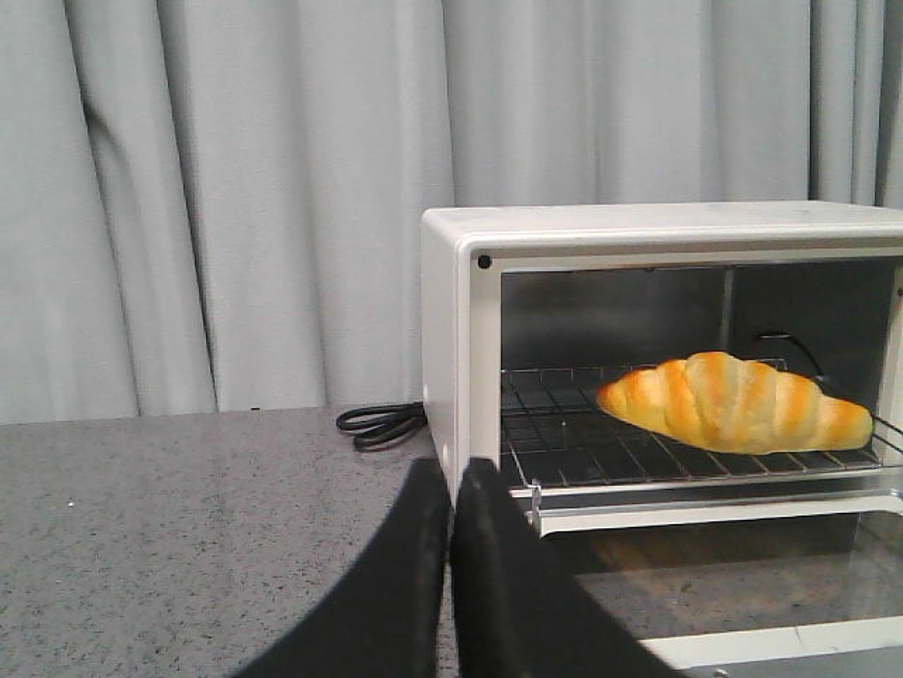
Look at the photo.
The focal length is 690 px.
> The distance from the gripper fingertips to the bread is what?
~31.9 centimeters
